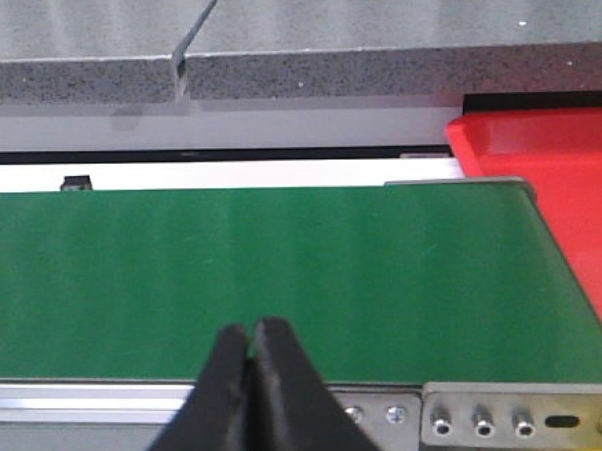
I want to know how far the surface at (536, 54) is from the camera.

The surface at (536, 54) is at a depth of 0.501m.

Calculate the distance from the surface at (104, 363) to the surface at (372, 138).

Between the surface at (104, 363) and the surface at (372, 138), the distance is 0.348m.

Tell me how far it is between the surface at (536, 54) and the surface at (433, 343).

The vector from the surface at (536, 54) to the surface at (433, 343) has a length of 0.307m.

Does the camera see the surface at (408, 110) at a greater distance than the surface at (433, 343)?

Yes

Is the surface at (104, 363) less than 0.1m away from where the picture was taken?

No

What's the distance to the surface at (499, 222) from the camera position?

Along the camera's viewing axis, the surface at (499, 222) is 0.344m out.

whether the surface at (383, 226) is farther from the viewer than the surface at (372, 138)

No

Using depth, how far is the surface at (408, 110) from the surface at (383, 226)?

The direct distance between the surface at (408, 110) and the surface at (383, 226) works out to 0.223m.

